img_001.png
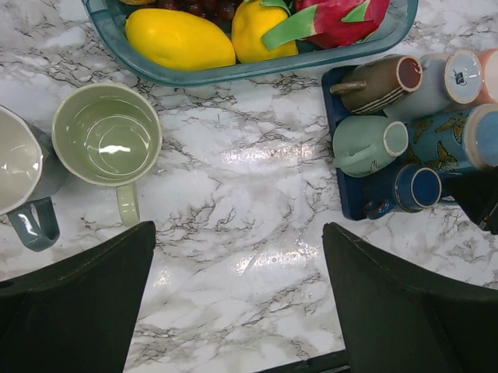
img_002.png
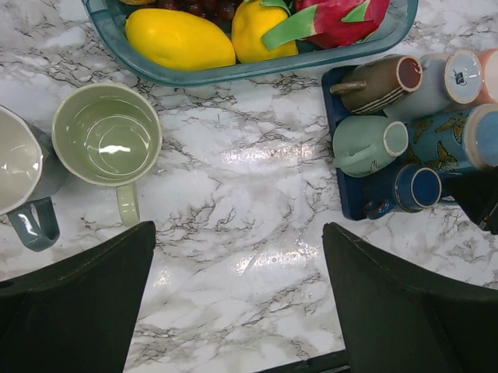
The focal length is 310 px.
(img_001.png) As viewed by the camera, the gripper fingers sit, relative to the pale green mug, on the left.
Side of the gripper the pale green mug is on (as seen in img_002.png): right
